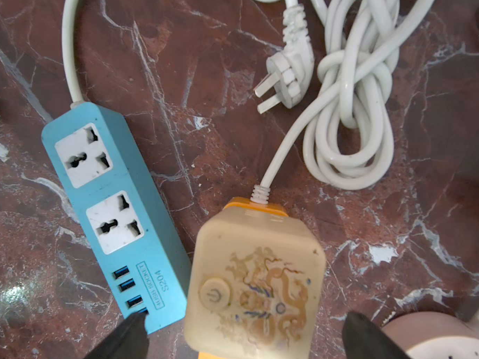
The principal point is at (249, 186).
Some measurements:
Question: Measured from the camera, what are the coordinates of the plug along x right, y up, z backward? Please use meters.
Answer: (0.004, -0.042, -0.099)

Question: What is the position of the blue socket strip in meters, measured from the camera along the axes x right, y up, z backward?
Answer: (-0.093, -0.014, -0.167)

